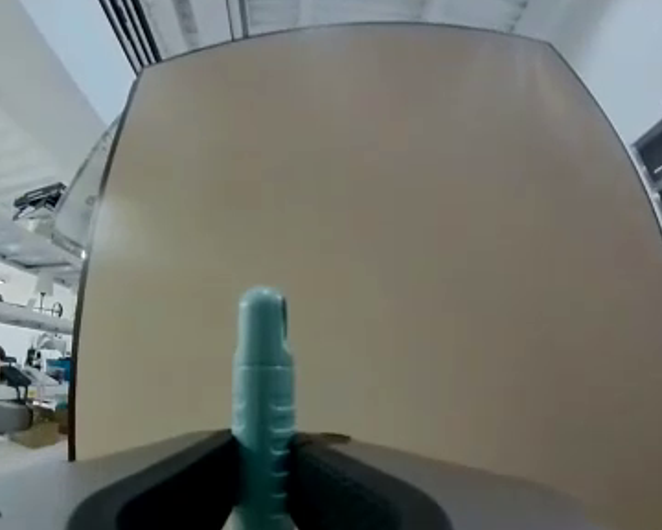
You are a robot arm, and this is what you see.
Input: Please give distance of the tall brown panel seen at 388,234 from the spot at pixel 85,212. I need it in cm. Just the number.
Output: 49.5
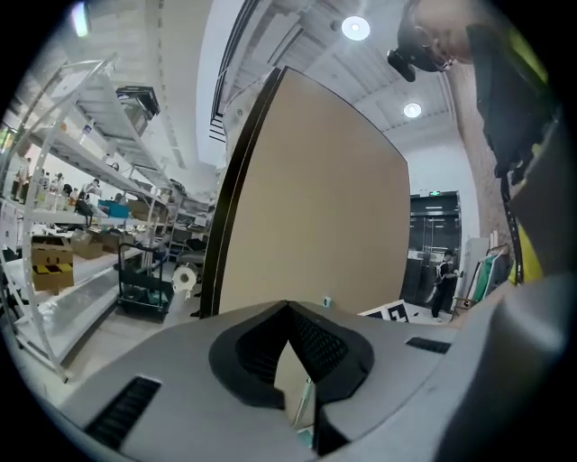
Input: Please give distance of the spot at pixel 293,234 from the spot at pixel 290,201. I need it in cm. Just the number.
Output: 8.0
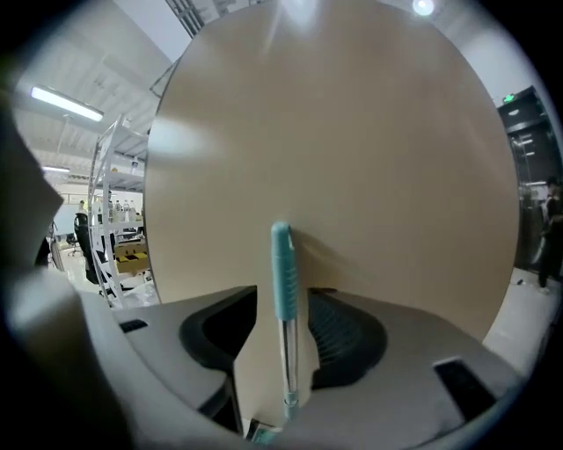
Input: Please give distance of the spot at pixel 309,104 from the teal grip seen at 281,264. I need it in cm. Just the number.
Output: 18.7
